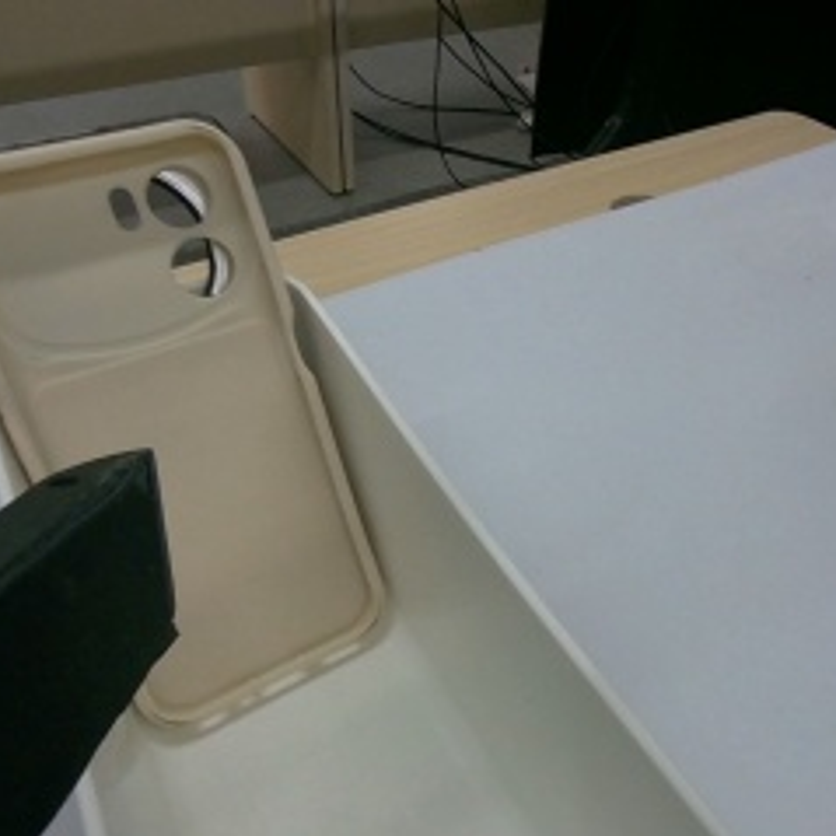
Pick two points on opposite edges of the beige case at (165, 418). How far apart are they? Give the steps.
Real size ≈ 17.5 cm
Edge pixels: (67, 141), (265, 698)
Apparent size = √((265 − 67)² + (698 − 141)²) = 591 px
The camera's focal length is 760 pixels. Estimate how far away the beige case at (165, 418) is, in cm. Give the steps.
Depth = focal length × real size / apparent size = 760 × 17.5 / 591 = 22.5 cm
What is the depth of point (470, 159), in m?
1.955
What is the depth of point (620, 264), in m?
0.442
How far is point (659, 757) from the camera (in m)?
0.139
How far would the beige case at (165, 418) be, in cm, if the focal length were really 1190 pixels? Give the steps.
Depth = focal length × real size / apparent size = 1190 × 17.5 / 591 = 35.2 cm
